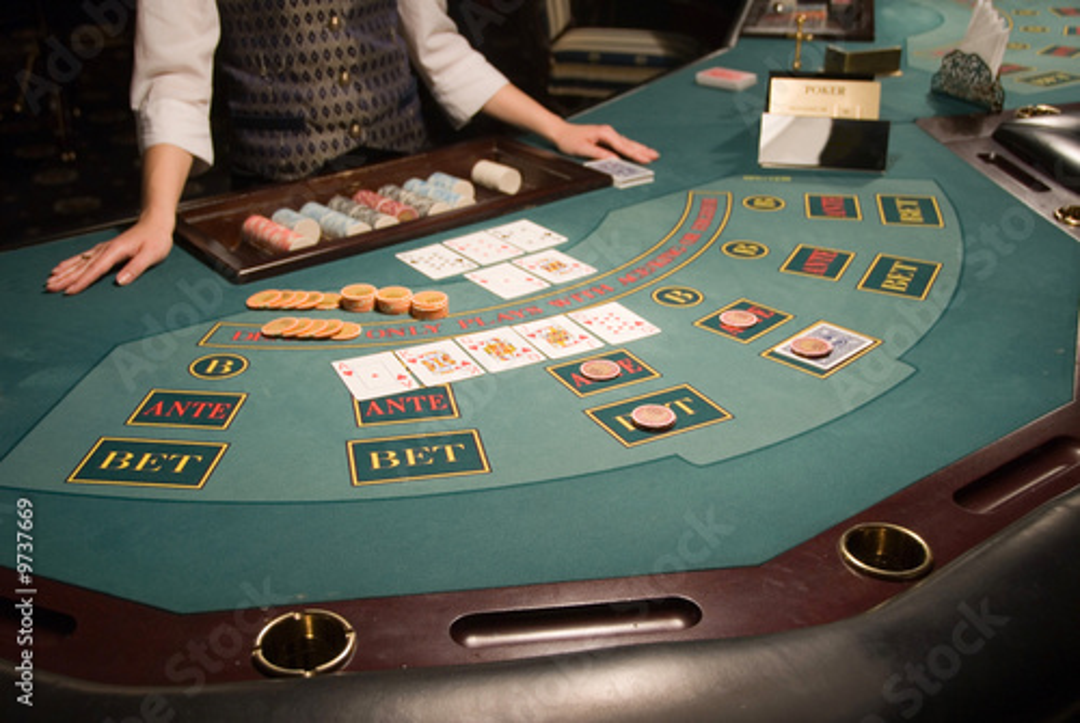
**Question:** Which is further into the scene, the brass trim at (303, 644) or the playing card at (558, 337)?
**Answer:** the playing card

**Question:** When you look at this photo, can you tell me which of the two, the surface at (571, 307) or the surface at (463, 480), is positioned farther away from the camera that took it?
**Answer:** the surface at (571, 307)

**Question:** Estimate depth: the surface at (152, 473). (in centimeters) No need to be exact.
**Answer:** 108 centimeters

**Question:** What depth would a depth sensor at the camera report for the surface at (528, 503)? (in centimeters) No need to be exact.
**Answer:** 104 centimeters

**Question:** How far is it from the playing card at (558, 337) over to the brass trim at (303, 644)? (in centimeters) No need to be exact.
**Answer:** 42 centimeters

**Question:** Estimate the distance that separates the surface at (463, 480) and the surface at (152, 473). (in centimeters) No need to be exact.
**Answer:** 25 centimeters

